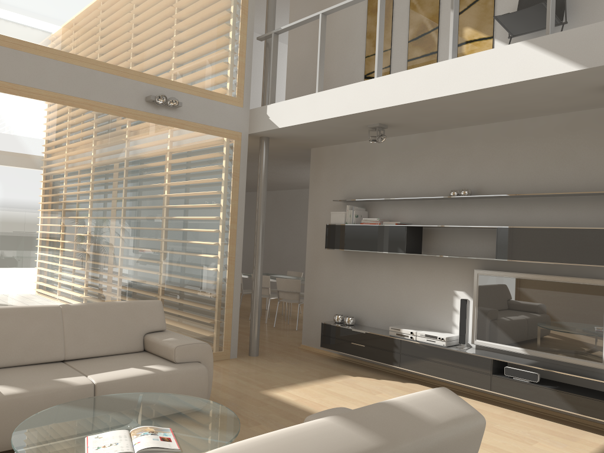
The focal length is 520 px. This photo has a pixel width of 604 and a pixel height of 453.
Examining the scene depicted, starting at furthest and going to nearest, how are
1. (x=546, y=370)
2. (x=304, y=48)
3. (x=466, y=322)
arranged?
1. (x=304, y=48)
2. (x=466, y=322)
3. (x=546, y=370)

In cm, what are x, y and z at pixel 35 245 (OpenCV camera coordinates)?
(-241, 17, 474)

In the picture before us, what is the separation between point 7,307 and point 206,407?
179cm

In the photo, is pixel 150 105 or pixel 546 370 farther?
pixel 150 105

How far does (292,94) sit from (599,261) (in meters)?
4.68

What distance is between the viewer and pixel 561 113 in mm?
4718

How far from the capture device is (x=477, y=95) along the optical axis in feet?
14.1

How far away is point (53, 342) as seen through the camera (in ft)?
13.1

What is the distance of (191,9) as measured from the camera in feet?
19.0

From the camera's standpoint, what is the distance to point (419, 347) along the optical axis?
210 inches

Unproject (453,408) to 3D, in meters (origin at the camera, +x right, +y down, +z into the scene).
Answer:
(0.60, 0.73, 2.09)

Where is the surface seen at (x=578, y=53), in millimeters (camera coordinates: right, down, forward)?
(1898, -1187, 3586)

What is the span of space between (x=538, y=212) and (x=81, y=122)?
172 inches

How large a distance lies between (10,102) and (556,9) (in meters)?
4.89

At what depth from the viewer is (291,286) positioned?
8.45 metres

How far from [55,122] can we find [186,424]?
3239mm

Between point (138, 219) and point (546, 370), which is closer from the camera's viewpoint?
point (546, 370)

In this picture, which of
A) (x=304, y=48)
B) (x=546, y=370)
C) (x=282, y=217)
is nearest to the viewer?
(x=546, y=370)

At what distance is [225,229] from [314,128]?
156 centimetres

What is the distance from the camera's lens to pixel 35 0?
4.71 metres

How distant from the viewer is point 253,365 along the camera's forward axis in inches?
234

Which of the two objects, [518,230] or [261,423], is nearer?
[261,423]

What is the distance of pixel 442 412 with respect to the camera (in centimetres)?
203
